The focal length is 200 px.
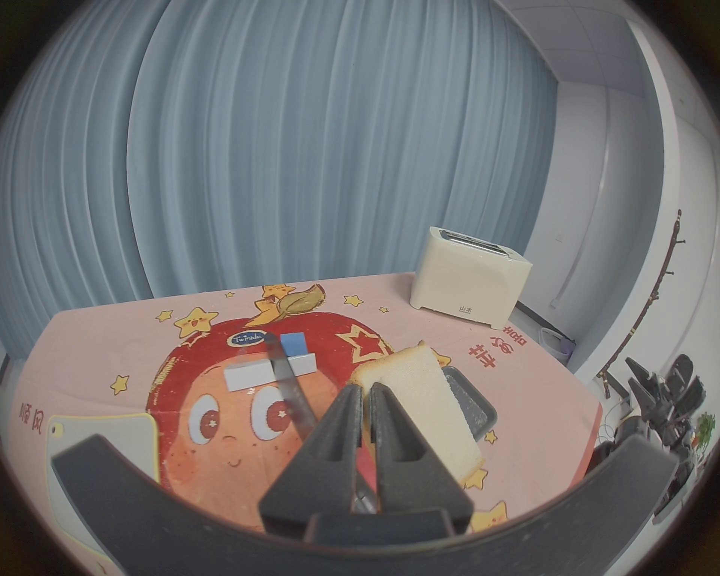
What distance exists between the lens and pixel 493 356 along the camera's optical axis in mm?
312

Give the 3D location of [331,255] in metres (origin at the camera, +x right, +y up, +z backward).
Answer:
(-0.143, 0.168, -0.989)

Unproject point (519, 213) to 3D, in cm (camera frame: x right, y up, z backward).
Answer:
(150.0, 70.2, -145.4)

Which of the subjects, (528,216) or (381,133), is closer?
(381,133)

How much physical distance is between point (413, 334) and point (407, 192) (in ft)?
2.939

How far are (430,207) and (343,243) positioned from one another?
1.898 feet

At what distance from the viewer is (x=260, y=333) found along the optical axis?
0.298 metres

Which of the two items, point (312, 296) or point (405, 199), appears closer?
point (312, 296)

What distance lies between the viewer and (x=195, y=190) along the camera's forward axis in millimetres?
597

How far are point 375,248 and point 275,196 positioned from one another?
1.978ft

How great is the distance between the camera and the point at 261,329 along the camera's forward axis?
30.5 cm

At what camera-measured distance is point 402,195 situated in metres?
0.986

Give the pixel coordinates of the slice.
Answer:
(424, 408)

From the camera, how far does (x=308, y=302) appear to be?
39.2 cm

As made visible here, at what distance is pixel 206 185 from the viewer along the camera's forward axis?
0.615m

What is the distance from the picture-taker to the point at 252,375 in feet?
0.693

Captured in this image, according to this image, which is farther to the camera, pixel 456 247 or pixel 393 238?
pixel 393 238

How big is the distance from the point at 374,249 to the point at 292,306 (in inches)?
31.88
